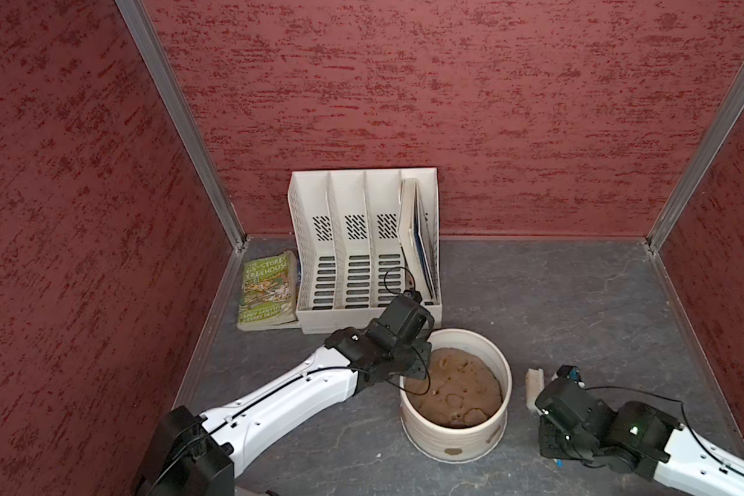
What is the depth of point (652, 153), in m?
1.064
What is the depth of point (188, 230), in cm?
102.9
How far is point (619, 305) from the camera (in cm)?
110.0
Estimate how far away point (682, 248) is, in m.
1.169
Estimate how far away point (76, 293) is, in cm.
69.6
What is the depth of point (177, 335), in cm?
98.8
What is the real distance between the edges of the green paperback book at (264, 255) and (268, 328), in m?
0.214
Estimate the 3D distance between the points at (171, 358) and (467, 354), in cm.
65.5
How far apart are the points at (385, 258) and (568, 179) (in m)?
0.518
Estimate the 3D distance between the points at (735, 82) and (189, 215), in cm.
124.6
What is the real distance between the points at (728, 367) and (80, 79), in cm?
136.9
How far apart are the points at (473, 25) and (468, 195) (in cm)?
41.5
